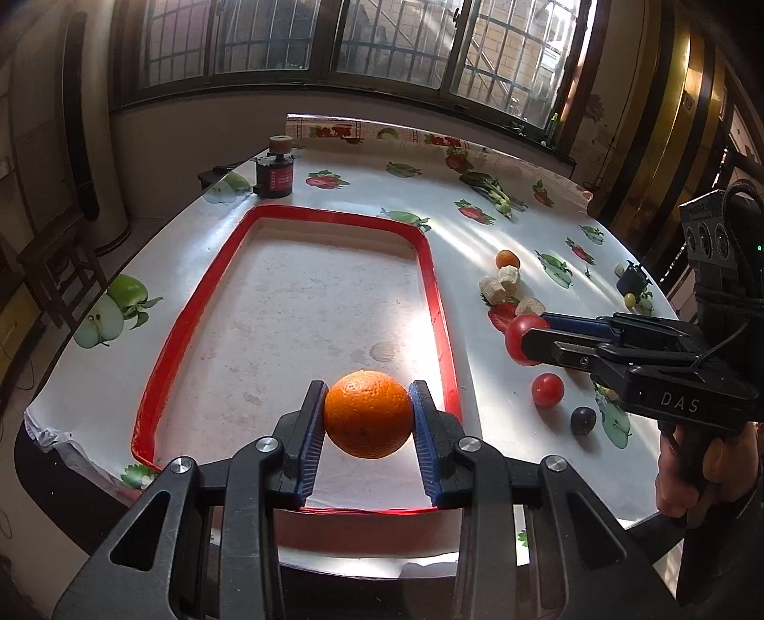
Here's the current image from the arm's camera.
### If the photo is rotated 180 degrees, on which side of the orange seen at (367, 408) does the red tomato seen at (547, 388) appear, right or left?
left

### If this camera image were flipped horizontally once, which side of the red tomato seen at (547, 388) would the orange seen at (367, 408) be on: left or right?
right

